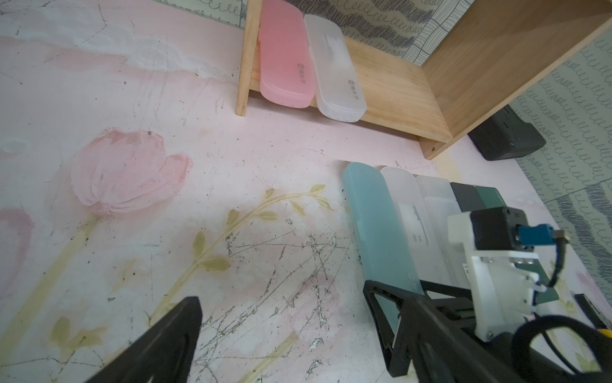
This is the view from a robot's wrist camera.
Hey, the gripper's getting a bit close to the pink case seen at (284, 62) — which way should it scoot sideways to back off?
Answer:
Right
Which side of the frame must the frosted case seen at (336, 73) be shifted toward so it is in line with the gripper?
Answer:
Left
Looking at the photo, should the gripper move up or down to increase its distance from the pink case seen at (284, 62)?
Answer:
Down
